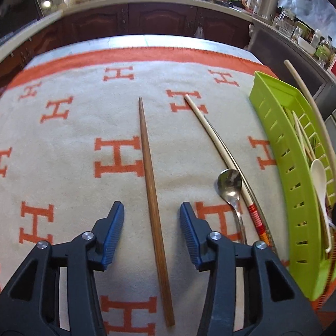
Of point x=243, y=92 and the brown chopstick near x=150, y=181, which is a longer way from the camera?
Farther: point x=243, y=92
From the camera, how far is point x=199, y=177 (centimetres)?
Looks like 14.5cm.
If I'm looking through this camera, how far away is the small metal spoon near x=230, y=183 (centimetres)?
About 13.7cm from the camera.
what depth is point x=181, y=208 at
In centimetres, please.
That's 11.8cm.
